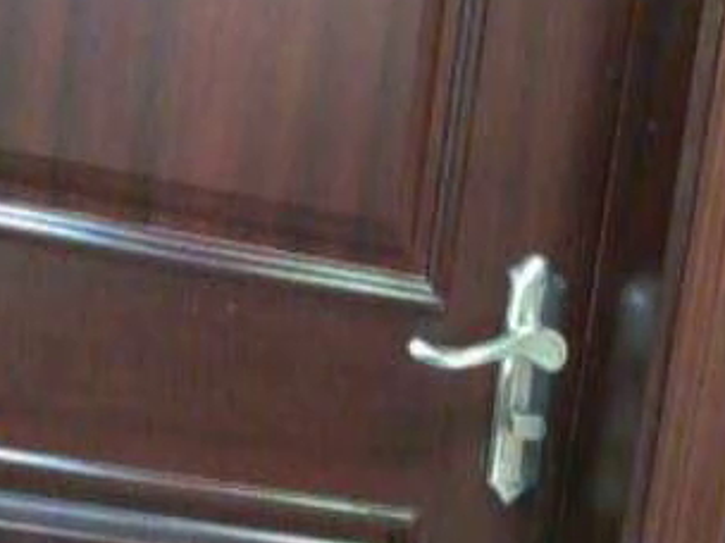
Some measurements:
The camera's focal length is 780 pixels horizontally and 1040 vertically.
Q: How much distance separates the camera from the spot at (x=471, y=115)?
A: 61.2 cm
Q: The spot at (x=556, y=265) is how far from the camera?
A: 63.0 cm
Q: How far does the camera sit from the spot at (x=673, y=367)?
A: 54.1 cm
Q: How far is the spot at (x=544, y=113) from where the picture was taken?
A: 61.8 cm
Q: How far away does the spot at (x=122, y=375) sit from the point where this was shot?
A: 59.4 cm
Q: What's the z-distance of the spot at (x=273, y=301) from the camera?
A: 60.3 cm
